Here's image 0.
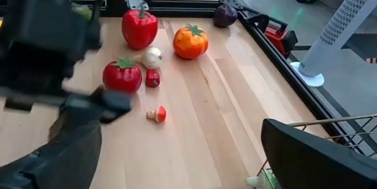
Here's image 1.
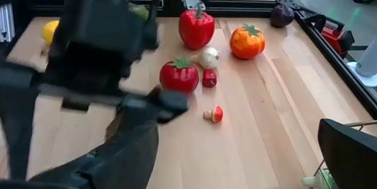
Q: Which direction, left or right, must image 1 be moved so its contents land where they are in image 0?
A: left
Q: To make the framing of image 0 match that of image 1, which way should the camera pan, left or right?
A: left
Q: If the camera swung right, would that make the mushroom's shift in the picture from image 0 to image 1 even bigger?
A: no
